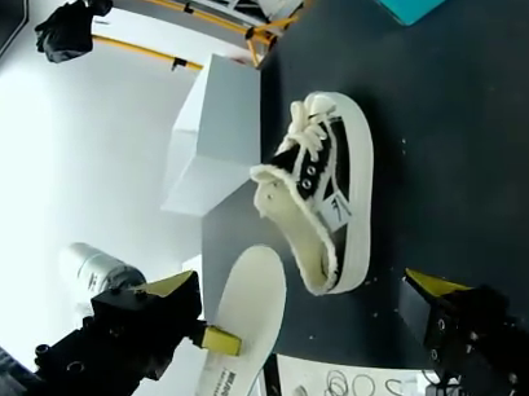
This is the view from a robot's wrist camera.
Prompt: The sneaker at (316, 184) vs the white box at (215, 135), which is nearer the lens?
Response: the sneaker

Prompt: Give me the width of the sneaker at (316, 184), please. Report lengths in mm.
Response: 139 millimetres

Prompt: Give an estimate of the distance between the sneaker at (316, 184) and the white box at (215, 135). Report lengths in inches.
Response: 12.3 inches

